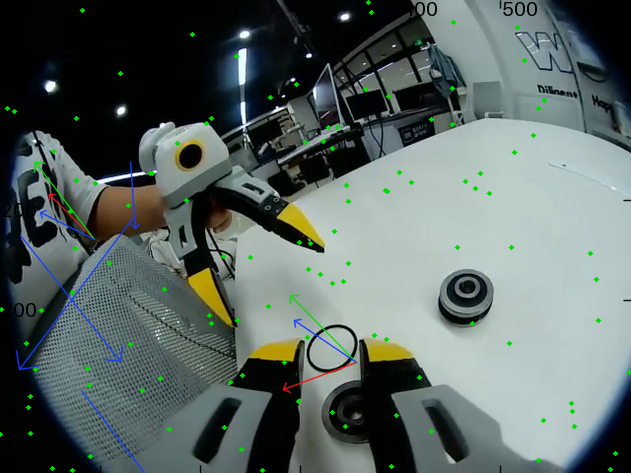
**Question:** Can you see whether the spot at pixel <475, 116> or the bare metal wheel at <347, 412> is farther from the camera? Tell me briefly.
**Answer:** The spot at pixel <475, 116> is the farther one.

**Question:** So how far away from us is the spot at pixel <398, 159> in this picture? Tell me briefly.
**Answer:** Roughly 49.6 cm from the viewpoint.

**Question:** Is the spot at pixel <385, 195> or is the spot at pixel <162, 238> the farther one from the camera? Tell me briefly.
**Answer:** The farther one is the spot at pixel <162, 238>.

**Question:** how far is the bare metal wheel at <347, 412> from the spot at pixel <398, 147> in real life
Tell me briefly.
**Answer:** Best guess: 209.7 cm.

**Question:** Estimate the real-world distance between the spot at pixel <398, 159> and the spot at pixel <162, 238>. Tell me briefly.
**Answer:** I'd say 105.3 cm.

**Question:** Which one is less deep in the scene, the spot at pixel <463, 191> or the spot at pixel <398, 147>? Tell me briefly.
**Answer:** Going with the spot at pixel <463, 191>.

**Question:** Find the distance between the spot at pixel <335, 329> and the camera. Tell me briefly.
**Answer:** I'd say 16.6 cm.

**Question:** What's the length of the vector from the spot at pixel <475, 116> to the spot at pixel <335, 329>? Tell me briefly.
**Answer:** I get 238.3 cm.

